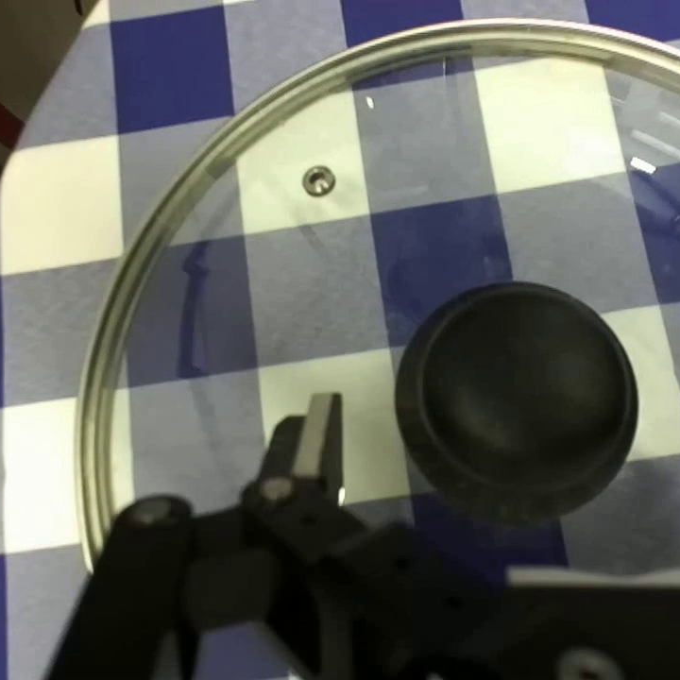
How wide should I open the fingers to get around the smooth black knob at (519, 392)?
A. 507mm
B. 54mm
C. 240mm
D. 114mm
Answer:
B. 54mm
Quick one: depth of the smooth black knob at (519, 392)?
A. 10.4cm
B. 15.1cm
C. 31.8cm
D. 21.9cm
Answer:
B. 15.1cm
